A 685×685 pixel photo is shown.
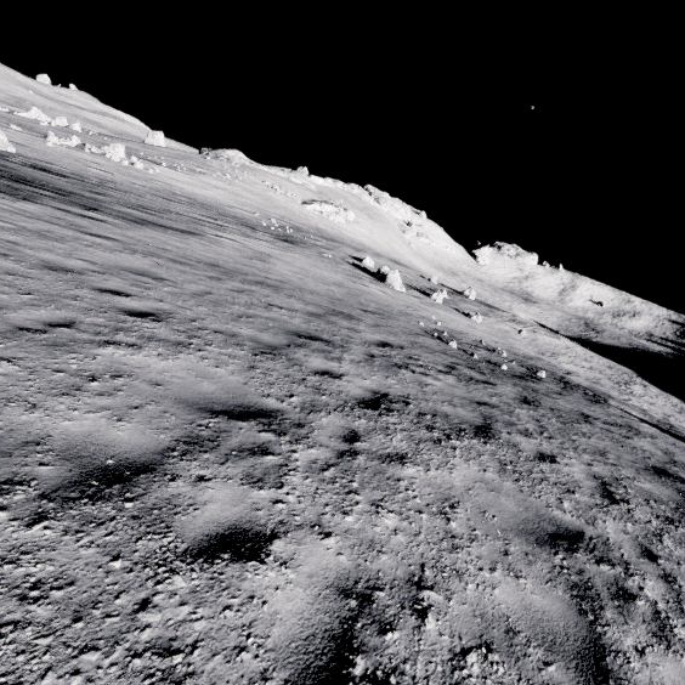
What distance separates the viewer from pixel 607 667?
10.1 feet

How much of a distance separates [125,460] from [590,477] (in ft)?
23.2

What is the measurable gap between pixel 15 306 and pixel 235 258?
1078 centimetres

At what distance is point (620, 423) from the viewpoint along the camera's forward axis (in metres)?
12.1

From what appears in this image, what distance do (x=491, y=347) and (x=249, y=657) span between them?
17920 mm

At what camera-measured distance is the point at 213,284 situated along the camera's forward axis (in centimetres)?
1025

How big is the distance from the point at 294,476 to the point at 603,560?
373 centimetres

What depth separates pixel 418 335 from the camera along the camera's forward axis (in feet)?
45.8

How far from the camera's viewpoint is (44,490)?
2898 millimetres

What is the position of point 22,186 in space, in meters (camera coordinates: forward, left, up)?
(14.02, 11.19, 5.49)

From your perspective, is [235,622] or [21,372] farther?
[21,372]

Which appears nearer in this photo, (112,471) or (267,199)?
(112,471)

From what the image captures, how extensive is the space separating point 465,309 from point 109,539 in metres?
32.7

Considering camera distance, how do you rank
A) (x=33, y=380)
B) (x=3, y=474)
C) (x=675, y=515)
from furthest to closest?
(x=675, y=515)
(x=33, y=380)
(x=3, y=474)

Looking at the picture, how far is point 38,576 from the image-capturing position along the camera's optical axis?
2355mm

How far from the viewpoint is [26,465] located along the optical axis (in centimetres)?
304

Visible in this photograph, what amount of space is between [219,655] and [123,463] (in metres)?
1.77

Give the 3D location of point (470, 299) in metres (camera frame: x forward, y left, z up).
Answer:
(41.16, -13.84, 4.66)

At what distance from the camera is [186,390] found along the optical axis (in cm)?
481

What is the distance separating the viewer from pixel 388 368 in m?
8.56

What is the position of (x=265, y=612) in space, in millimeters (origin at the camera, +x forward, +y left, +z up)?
(2584, 496, -1757)

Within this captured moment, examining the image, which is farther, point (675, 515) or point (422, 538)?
point (675, 515)

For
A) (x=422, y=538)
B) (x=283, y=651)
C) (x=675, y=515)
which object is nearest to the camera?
(x=283, y=651)
